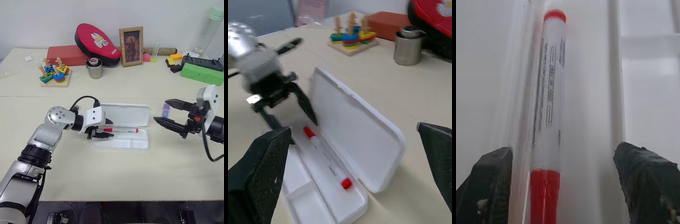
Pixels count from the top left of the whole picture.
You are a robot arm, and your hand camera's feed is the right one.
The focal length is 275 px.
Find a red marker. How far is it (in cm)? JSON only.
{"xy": [548, 148], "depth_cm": 12.9}
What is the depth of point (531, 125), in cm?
14.1
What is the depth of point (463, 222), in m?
0.063
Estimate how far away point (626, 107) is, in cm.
13.8
